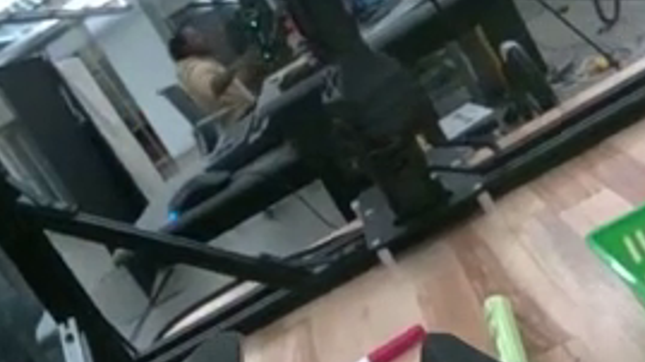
(1) What depth does the camera see the spot at (401, 300) at? Roughly is fine. Spell it out.
Solution: Sixty-five centimetres.
(2) Along the viewing direction, how far away is the spot at (456, 284)? Roughly is fine. Spell it out.
Solution: Sixty-three centimetres.
(3) Check whether the distance from the camera to the spot at (408, 8) exceeds 69 centimetres. Return a boolean.
Solution: True
